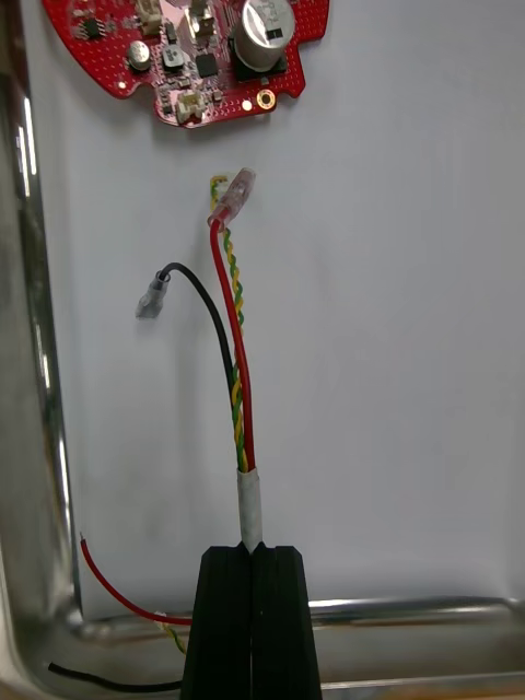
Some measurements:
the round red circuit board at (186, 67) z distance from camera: 13.4 centimetres
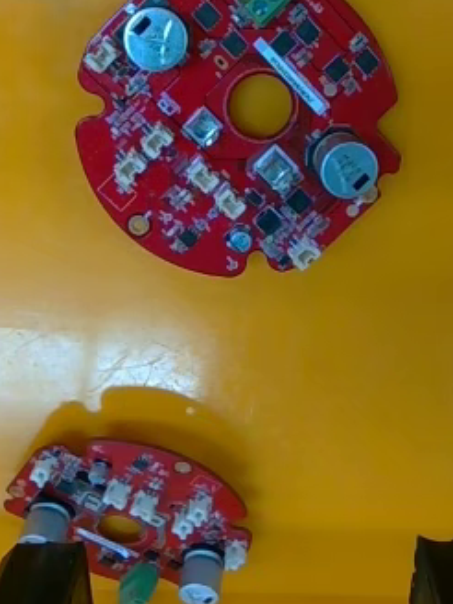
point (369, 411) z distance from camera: 27.0 centimetres
